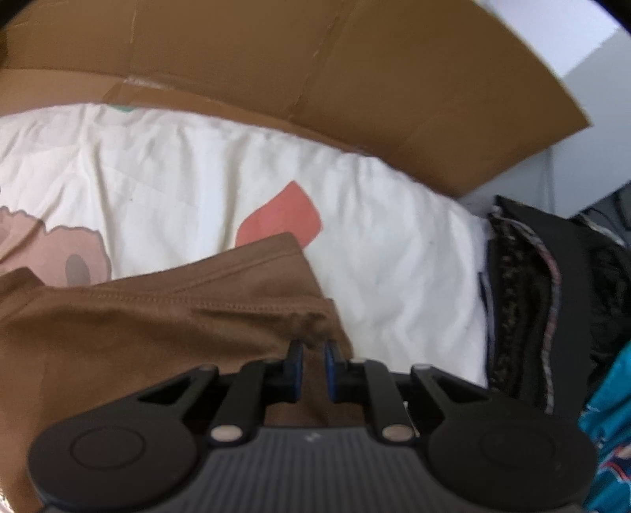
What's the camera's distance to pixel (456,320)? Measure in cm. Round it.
Somewhere near 25 cm.

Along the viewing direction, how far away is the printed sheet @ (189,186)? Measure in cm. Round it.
The depth is 20 cm.

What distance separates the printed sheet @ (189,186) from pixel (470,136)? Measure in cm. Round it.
My estimate is 26 cm.

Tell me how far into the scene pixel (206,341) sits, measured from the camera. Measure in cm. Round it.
About 15 cm from the camera.

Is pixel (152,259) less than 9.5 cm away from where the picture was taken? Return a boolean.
false

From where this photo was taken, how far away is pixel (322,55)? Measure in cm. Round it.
About 20 cm.

